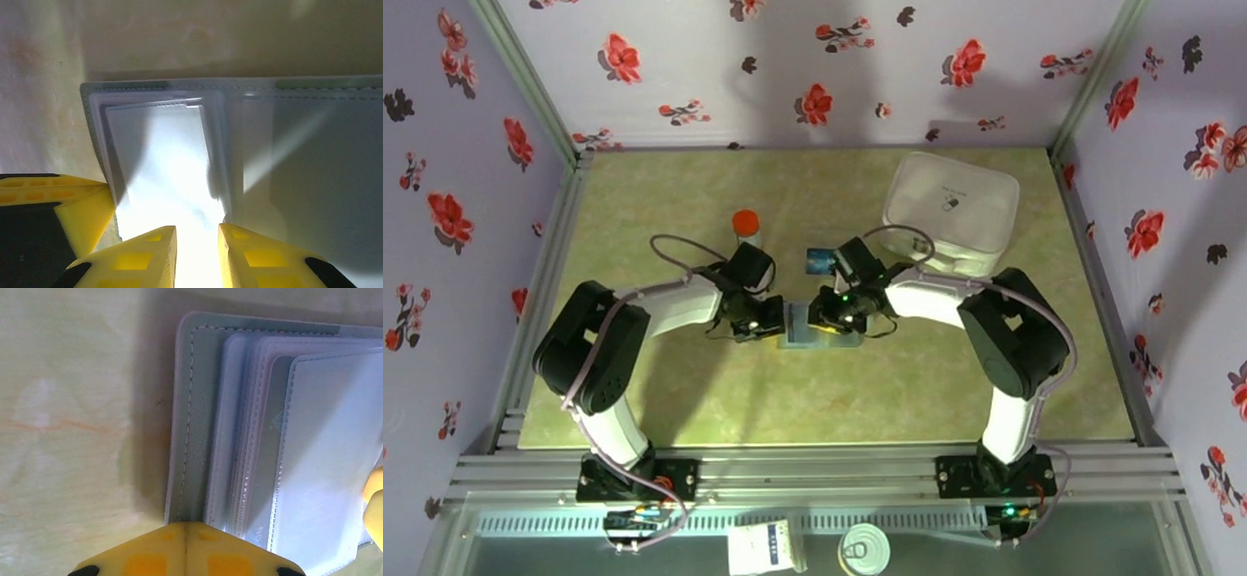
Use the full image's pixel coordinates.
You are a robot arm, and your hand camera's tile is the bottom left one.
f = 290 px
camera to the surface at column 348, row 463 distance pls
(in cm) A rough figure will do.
The depth is 11cm.
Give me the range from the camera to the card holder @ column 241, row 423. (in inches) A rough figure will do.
3in.
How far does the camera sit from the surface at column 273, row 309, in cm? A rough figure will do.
The camera is 8cm from the surface at column 273, row 309.
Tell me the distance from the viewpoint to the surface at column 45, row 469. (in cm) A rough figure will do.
It's 7cm away.
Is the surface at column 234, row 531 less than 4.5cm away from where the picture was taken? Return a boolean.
False
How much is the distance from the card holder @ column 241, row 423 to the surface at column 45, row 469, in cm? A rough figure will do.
My estimate is 5cm.
